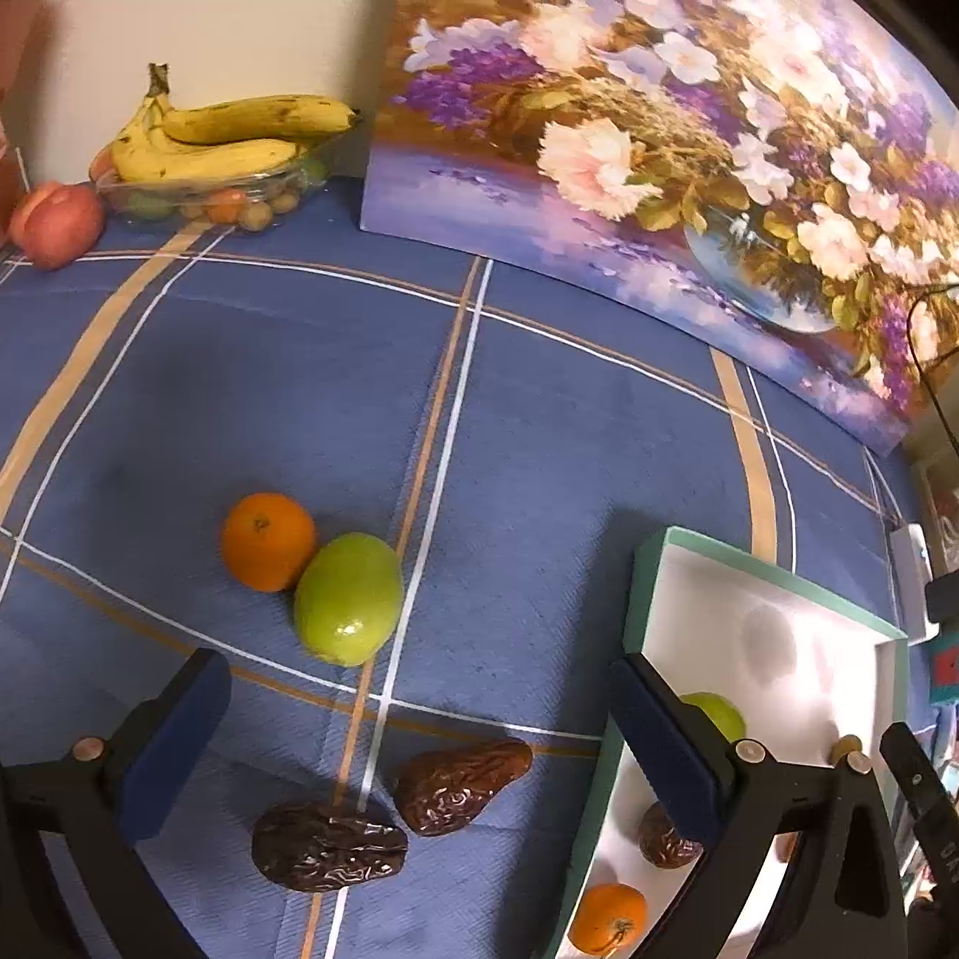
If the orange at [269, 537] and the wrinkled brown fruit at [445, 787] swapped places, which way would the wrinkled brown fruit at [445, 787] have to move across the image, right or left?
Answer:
left
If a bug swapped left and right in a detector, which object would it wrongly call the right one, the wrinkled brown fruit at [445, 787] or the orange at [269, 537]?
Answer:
the orange
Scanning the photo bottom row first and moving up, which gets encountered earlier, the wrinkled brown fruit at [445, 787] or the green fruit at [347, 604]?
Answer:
the wrinkled brown fruit
